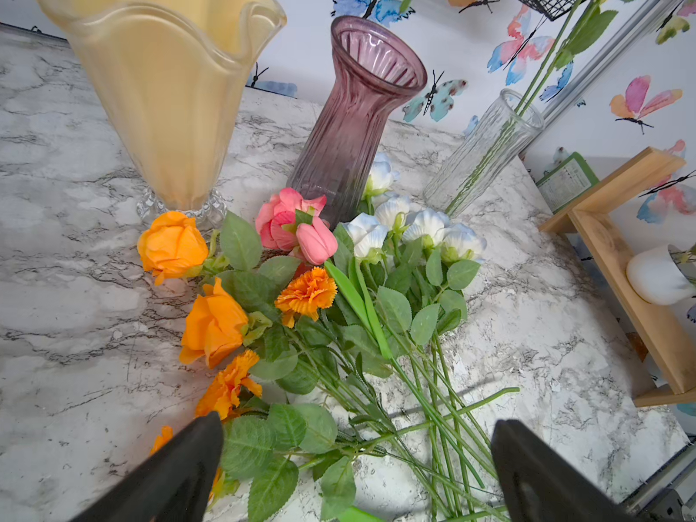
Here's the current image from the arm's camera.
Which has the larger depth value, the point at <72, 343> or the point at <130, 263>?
The point at <130, 263>.
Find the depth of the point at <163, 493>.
7.1 centimeters.
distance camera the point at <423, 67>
28.7 centimeters.
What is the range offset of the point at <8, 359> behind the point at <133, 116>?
3.6 centimeters.
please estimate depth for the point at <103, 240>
31.1 centimeters.
